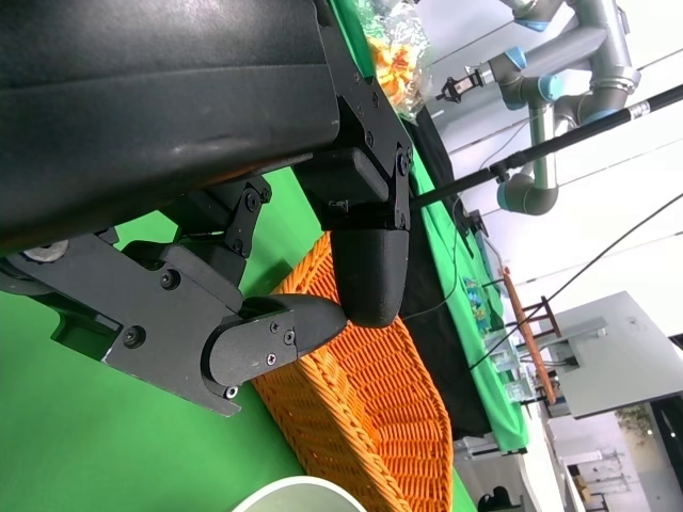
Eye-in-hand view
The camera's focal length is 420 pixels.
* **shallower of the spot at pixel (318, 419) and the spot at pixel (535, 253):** the spot at pixel (318, 419)
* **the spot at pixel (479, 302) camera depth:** 108.6 cm
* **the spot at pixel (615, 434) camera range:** 444.7 cm
